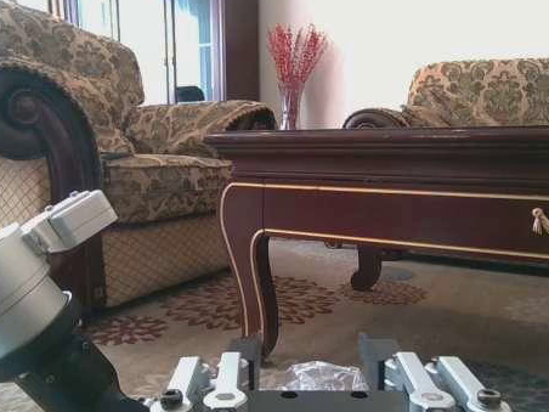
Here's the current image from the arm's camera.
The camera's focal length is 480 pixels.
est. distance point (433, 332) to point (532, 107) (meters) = 1.56
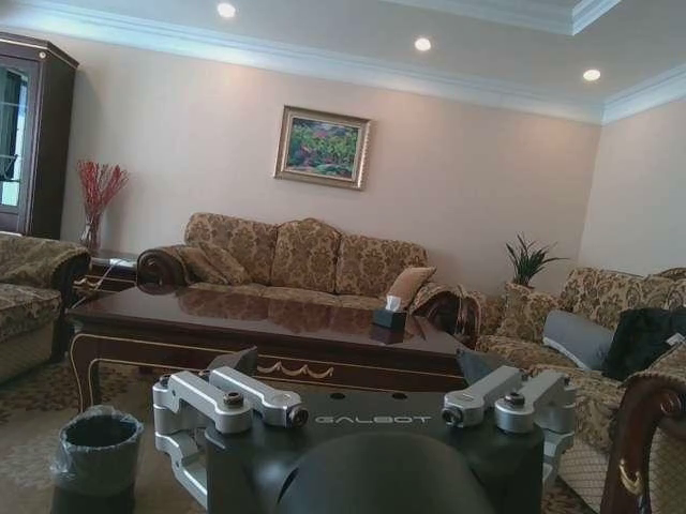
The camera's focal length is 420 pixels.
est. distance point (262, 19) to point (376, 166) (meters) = 1.53
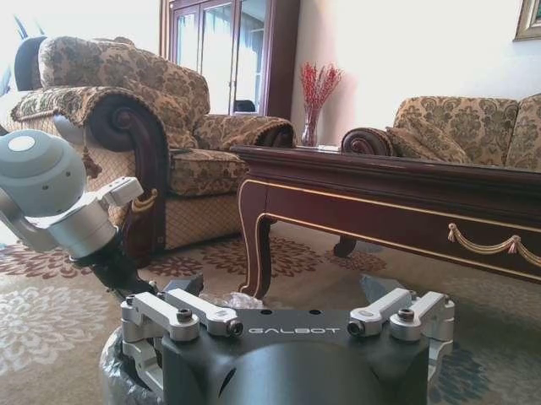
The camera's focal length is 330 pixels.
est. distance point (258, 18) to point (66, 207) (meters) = 3.24
